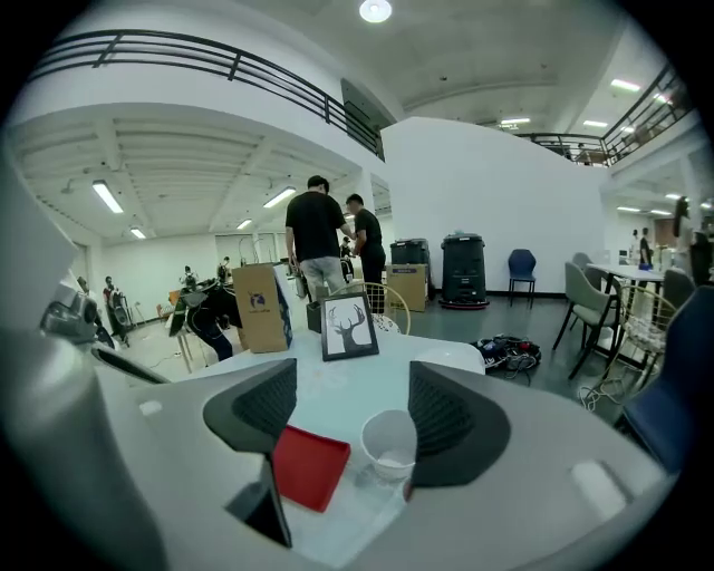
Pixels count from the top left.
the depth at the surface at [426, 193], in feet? About 8.6 ft.
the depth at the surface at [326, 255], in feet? About 4.7 ft.
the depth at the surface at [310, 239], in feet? About 4.6 ft.
